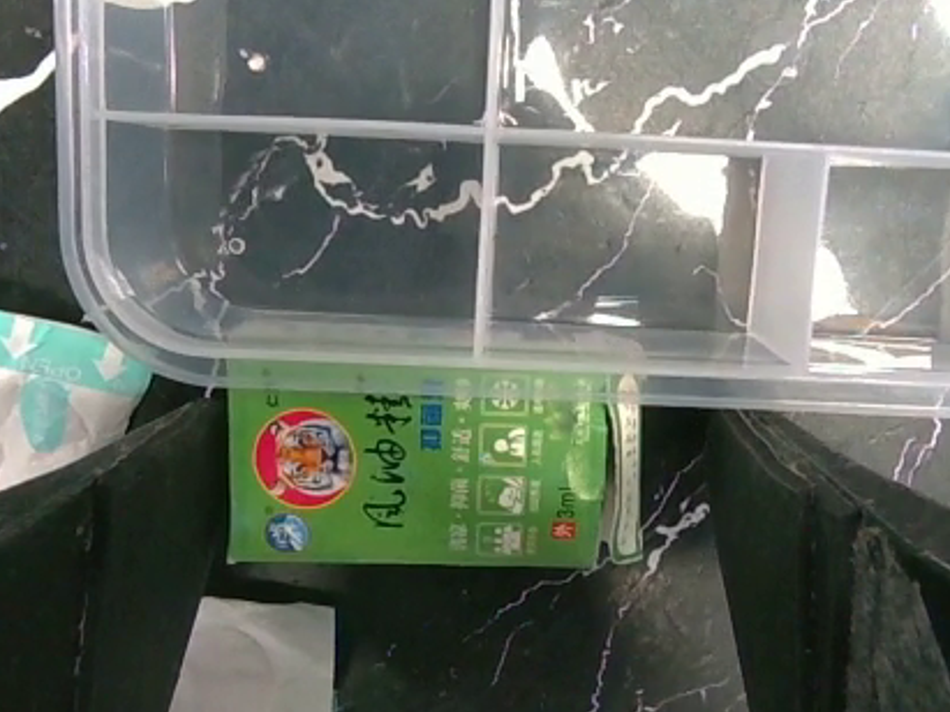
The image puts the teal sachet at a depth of 0.14 m.
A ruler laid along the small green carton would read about 0.06 m.
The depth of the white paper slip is 0.14 m.
